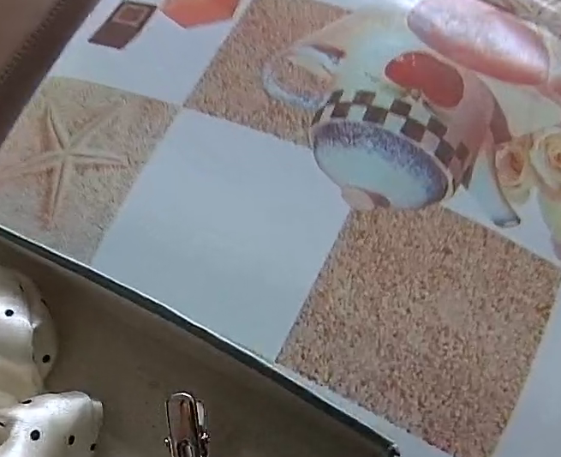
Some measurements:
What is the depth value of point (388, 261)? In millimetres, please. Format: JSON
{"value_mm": 146}
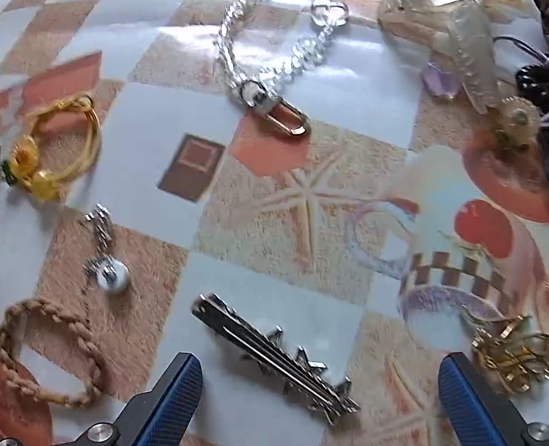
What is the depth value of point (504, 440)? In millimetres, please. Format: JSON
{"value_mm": 59}
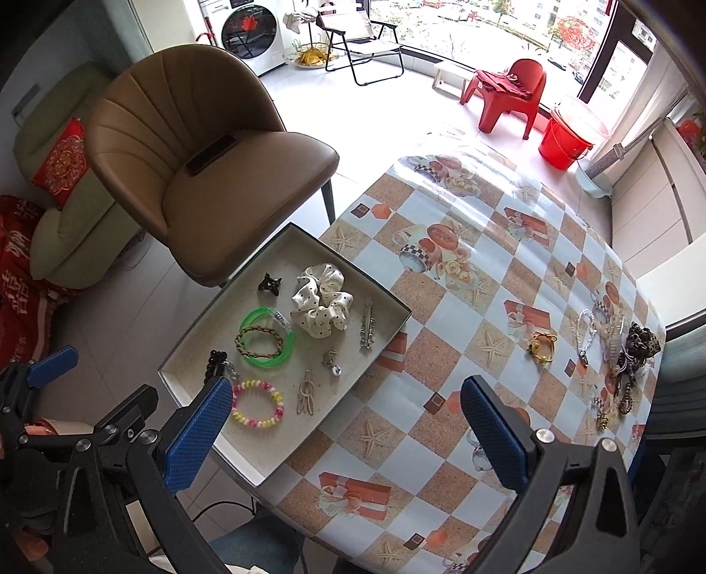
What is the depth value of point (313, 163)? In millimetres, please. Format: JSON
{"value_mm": 604}
